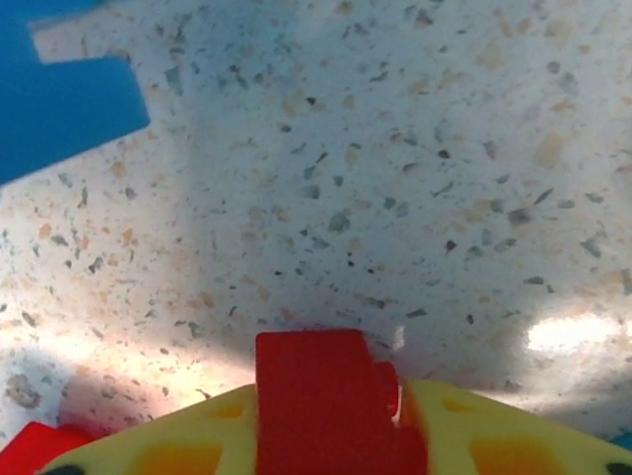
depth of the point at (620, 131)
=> 76 mm
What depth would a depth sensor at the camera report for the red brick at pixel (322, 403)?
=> 81 mm
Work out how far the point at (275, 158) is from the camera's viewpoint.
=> 88 mm
